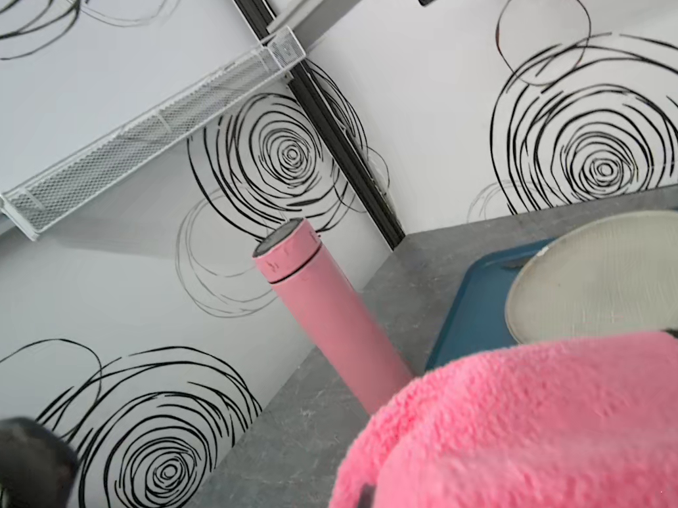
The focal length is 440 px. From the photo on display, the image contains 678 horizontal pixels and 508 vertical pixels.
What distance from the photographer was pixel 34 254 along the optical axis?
0.610m

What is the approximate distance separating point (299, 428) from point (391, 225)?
1.469 feet

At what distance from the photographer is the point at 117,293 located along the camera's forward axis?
65.5 centimetres

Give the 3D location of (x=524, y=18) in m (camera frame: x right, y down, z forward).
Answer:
(0.239, -0.281, 0.534)

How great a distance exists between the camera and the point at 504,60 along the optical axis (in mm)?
581

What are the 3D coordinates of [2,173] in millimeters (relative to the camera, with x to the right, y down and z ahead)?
(-400, -91, 598)

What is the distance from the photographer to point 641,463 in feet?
0.197

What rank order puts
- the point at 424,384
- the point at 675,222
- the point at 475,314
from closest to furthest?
the point at 424,384, the point at 675,222, the point at 475,314

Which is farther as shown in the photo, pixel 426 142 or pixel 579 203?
pixel 426 142

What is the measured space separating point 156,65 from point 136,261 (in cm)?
27.7

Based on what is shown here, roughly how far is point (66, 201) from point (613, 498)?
619 millimetres

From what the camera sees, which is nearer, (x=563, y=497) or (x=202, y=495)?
(x=563, y=497)

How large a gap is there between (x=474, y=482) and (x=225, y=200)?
2.370ft

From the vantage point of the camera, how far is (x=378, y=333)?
47.1 centimetres

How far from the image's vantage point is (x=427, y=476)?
6.8 cm

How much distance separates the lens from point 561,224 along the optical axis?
21.95 inches

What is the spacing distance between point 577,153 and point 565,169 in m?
0.030

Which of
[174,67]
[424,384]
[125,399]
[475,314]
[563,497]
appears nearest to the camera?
[563,497]

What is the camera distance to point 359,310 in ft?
1.501

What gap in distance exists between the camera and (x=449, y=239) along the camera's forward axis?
28.74 inches

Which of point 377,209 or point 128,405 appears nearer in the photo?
point 128,405

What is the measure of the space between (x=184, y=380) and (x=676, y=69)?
74.7cm

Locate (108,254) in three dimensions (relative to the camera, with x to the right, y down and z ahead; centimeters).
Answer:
(-30.8, 0.1, 65.4)
